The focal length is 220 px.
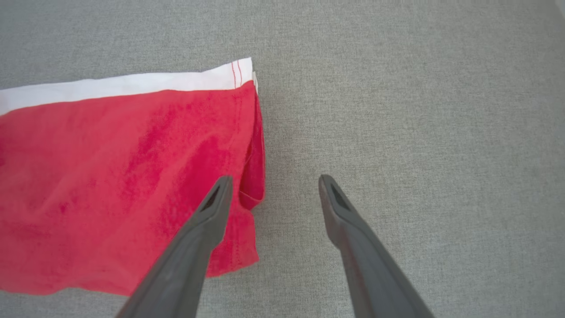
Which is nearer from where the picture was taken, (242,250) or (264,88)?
(242,250)

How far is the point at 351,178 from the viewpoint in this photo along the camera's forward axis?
16.4cm

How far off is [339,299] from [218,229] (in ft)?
0.384

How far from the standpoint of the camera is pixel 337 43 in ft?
0.625

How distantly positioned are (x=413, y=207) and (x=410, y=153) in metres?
0.041

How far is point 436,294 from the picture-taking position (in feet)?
0.494

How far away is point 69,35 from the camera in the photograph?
0.198 m

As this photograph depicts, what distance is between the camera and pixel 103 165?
0.445 ft

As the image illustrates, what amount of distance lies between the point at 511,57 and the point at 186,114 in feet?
0.980

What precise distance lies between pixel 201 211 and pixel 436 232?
0.167m

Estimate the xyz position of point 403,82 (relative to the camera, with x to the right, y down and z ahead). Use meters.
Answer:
(0.104, -0.064, 0.183)

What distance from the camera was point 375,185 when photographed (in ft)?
0.535

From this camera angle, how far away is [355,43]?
7.52 inches

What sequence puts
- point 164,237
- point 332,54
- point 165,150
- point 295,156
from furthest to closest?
point 332,54 > point 295,156 > point 165,150 > point 164,237

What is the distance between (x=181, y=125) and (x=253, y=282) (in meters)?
0.121

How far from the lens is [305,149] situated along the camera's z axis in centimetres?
16.8

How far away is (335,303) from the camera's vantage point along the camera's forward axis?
150 mm

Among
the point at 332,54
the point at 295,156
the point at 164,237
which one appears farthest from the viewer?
the point at 332,54

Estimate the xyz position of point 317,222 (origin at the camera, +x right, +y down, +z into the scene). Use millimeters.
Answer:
(26, 48, 157)

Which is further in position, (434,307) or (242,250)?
(434,307)

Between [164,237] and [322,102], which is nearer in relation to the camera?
[164,237]

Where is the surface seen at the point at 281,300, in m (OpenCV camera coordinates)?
(0.000, 0.100, 0.150)

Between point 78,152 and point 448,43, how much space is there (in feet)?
1.027
